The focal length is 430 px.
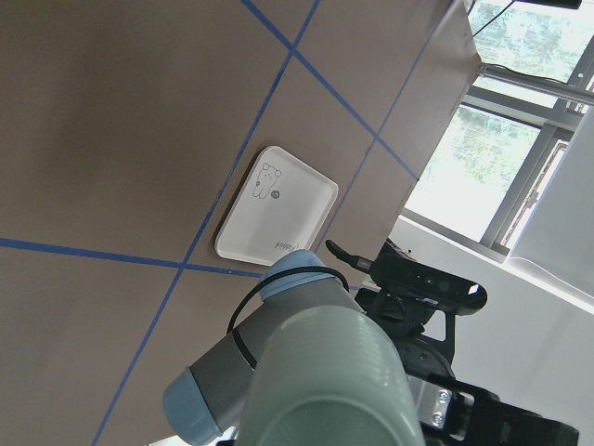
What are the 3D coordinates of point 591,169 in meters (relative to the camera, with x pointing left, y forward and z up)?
(-1.377, 2.004, 0.258)

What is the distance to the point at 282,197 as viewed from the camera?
0.849 metres

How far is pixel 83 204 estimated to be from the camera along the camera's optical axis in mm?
539

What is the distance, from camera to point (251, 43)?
622 mm

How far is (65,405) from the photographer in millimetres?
667

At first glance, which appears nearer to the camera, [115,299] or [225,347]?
[225,347]

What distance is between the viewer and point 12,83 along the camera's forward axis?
42.2 cm

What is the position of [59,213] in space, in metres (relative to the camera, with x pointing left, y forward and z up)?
(0.287, 0.520, 0.014)

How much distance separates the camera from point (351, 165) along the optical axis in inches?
39.46

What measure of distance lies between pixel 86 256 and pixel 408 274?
433 mm

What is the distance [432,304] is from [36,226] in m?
0.449

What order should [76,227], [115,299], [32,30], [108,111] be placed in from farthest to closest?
[115,299]
[76,227]
[108,111]
[32,30]

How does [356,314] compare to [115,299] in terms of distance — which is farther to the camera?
[115,299]

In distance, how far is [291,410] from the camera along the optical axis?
0.411 feet

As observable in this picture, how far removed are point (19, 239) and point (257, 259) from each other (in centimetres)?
45.2

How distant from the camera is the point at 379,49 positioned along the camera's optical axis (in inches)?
34.36

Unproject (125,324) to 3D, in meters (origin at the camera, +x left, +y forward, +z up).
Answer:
(0.272, 0.685, -0.159)

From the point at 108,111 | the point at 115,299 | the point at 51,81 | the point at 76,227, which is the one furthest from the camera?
the point at 115,299

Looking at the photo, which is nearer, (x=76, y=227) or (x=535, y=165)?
(x=76, y=227)

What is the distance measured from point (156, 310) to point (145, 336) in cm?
5.2

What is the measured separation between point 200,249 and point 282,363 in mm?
615

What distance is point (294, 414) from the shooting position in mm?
125

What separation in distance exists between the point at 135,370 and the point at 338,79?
642mm
